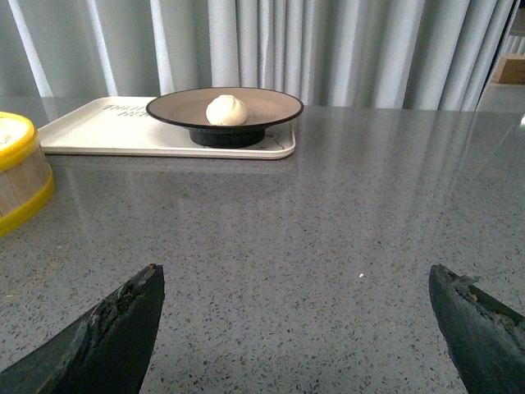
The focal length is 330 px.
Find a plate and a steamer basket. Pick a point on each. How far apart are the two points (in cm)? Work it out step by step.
Plate: pixel (271, 107), depth: about 52.7 cm
Steamer basket: pixel (26, 176), depth: about 30.1 cm
Difference in the image plane: about 26.6 cm
Depth difference = 52.7 - 30.1 = 22.6 cm
Total distance = sqrt(difference in the image plane^2 + depth difference^2) = sqrt(26.6^2 + 22.6^2) = 34.9 cm
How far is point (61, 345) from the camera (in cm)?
6.5
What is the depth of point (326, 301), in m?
0.223
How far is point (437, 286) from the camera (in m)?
0.095
